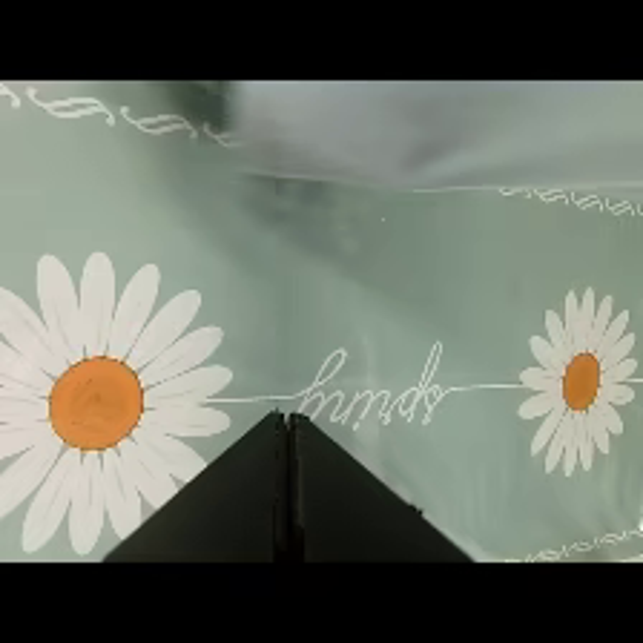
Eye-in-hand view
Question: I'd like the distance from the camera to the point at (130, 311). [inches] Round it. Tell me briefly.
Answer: Maybe 11 in.

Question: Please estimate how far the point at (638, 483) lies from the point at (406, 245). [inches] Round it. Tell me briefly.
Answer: Approximately 11 in.

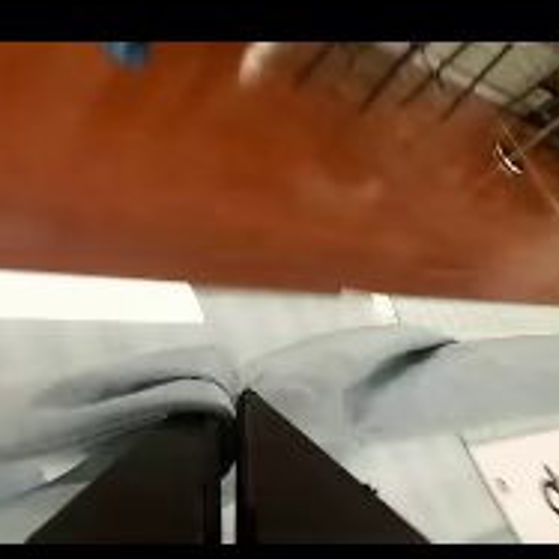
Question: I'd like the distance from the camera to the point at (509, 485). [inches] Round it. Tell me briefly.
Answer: Maybe 41 in.

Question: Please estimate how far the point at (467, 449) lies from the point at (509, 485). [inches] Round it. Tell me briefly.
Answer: Approximately 3 in.

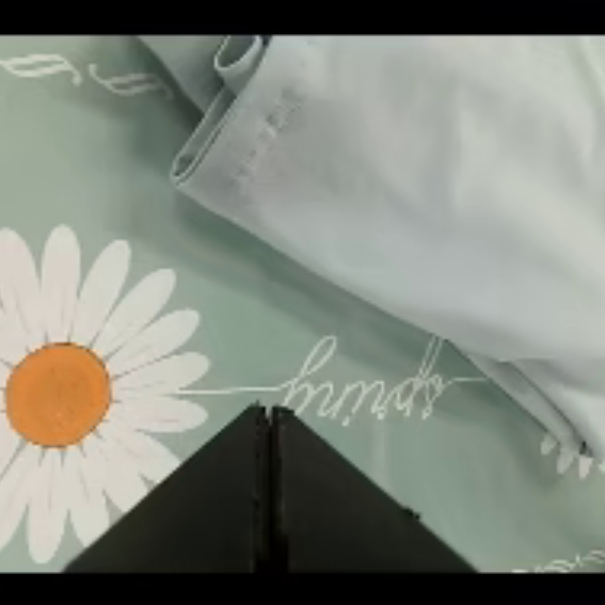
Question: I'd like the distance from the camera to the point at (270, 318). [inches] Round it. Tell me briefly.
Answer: Maybe 13 in.

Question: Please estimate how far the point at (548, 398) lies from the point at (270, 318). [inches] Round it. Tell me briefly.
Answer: Approximately 6 in.

